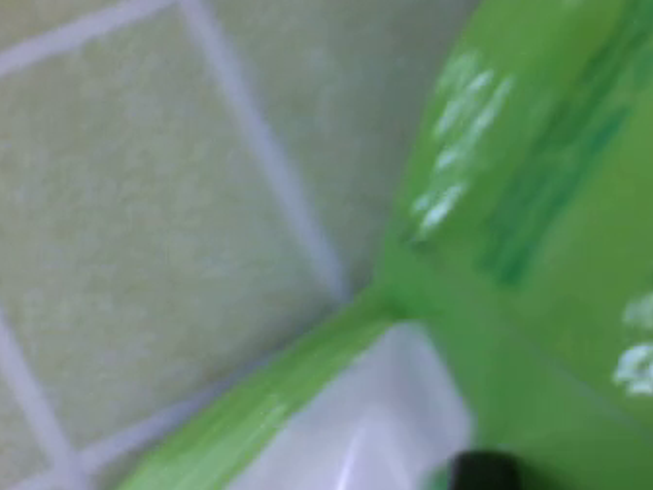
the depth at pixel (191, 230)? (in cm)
It's 15.0 cm away.

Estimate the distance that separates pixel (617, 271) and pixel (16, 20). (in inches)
My estimate is 3.1 in.

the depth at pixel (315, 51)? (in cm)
I'd say 15.1 cm.

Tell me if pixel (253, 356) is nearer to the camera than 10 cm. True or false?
False

